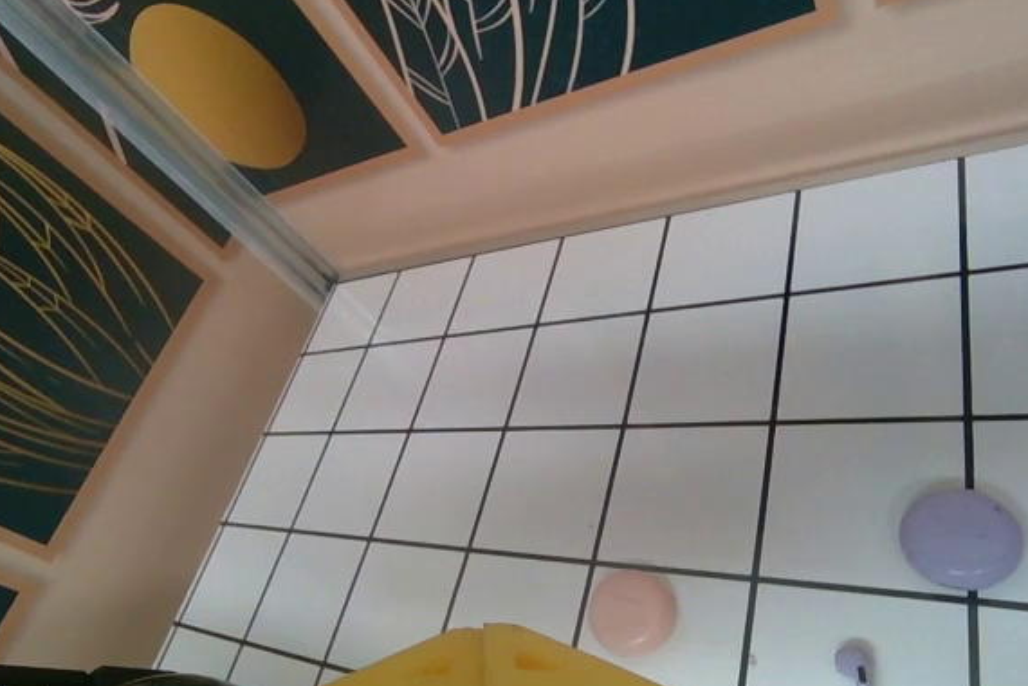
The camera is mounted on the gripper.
**Question:** Set the gripper width for the pink round disc at x=633, y=612: how wide is it? (Unit: inches)
**Answer:** The pink round disc at x=633, y=612 is roughly 2.0 inches across.

**Question:** Say how far the pink round disc at x=633, y=612 is from the lilac earbud at x=859, y=677. (Unit: inches)
**Answer:** Measured in 3D, the distance from the pink round disc at x=633, y=612 to the lilac earbud is 4.5 inches.

**Question:** Looking at this photo, what's the depth of the pink round disc at x=633, y=612? (Unit: inches)
**Answer:** The pink round disc at x=633, y=612 is at a depth of 15.9 inches.

**Question:** In this picture, how far from the camera is the lilac round disc at x=962, y=538? (Unit: inches)
**Answer:** The lilac round disc at x=962, y=538 lies at roughly 13.1 inches from the camera.

